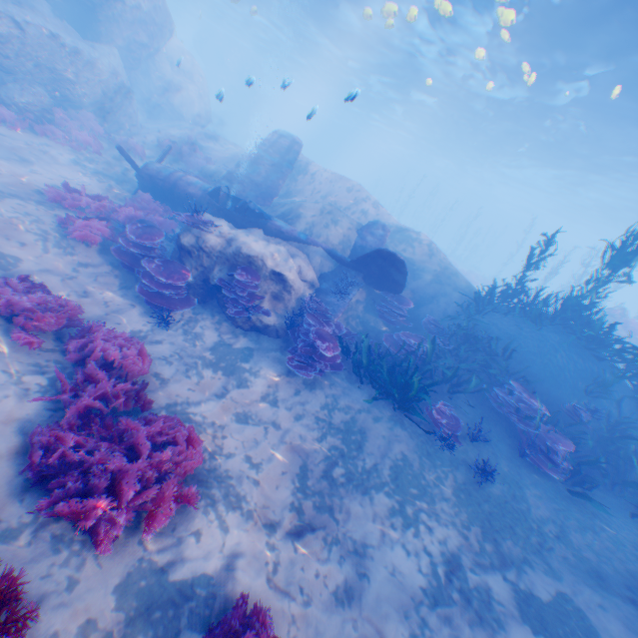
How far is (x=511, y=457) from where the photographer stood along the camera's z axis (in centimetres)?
745

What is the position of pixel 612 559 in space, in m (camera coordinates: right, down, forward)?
(5.20, 4.26, 5.66)

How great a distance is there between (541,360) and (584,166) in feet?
93.9

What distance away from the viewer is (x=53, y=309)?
19.9ft

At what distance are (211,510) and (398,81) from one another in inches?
1440

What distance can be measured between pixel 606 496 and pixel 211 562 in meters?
8.51

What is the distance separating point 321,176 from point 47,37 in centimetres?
1207

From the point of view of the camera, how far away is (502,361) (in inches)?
363

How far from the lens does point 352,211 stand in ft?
51.8

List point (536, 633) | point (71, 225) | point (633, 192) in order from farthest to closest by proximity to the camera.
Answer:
1. point (633, 192)
2. point (71, 225)
3. point (536, 633)

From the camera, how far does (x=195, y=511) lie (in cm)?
442

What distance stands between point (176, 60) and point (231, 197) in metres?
21.3

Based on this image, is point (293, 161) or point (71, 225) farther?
point (293, 161)

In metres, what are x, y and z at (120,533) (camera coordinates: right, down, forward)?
(-2.17, 2.34, 3.50)

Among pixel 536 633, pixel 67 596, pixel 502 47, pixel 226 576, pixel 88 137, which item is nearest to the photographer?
pixel 67 596

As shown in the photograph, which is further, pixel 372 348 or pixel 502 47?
pixel 502 47

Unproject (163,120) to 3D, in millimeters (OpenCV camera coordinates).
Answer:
(-12194, -15564, 25032)

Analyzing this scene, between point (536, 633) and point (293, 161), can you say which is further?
point (293, 161)

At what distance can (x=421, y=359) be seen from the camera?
9.39 metres

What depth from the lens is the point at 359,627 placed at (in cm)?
410

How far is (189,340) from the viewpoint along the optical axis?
26.3 feet

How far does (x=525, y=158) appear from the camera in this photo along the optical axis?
33.2 meters

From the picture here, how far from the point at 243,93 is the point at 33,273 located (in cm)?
5280
